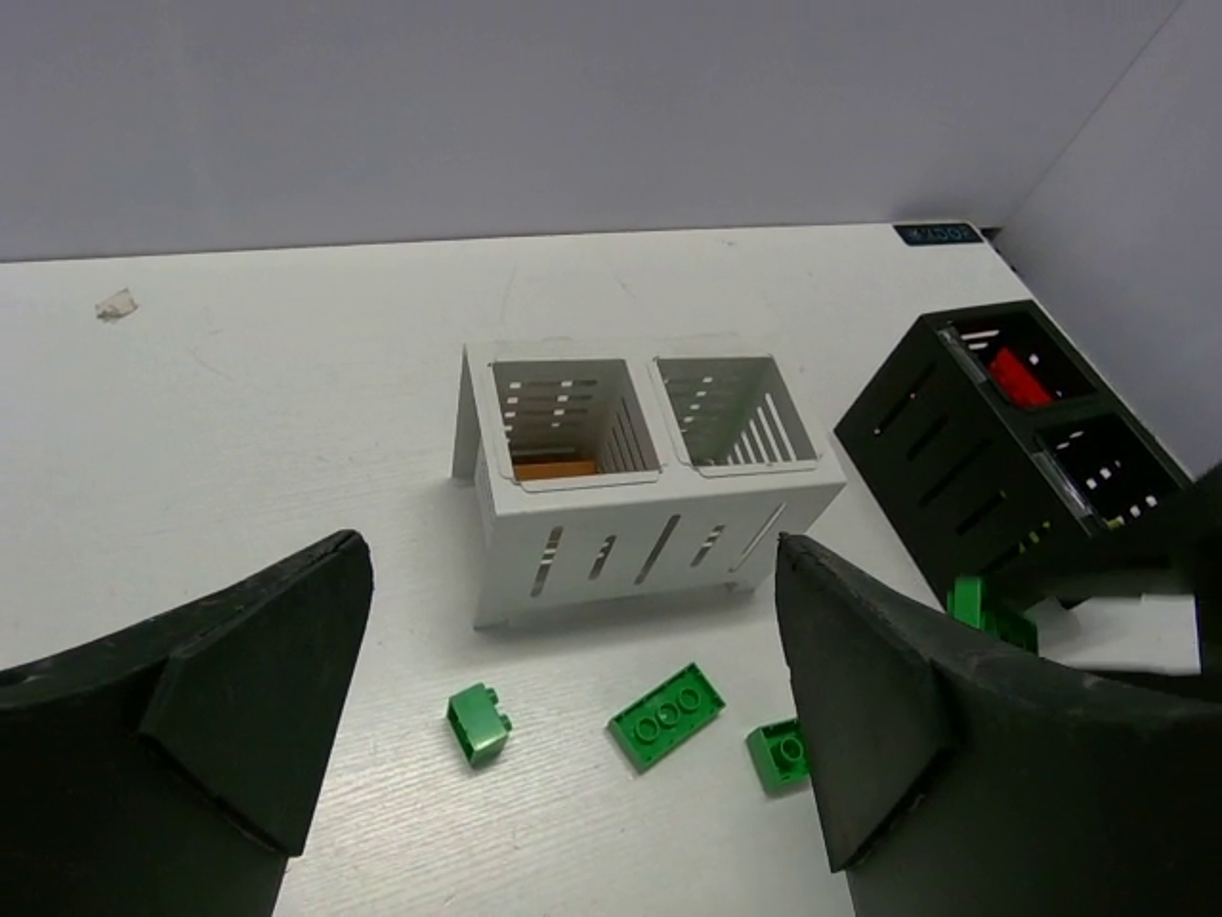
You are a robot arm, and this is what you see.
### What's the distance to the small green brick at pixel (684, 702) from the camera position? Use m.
0.438 metres

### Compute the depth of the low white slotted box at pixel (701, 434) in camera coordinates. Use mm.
489 millimetres

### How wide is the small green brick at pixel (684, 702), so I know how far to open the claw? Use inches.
1.3 inches

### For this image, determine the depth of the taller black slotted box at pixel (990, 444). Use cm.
46.1 centimetres

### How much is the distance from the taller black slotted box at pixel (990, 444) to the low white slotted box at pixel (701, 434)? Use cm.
17.7 centimetres

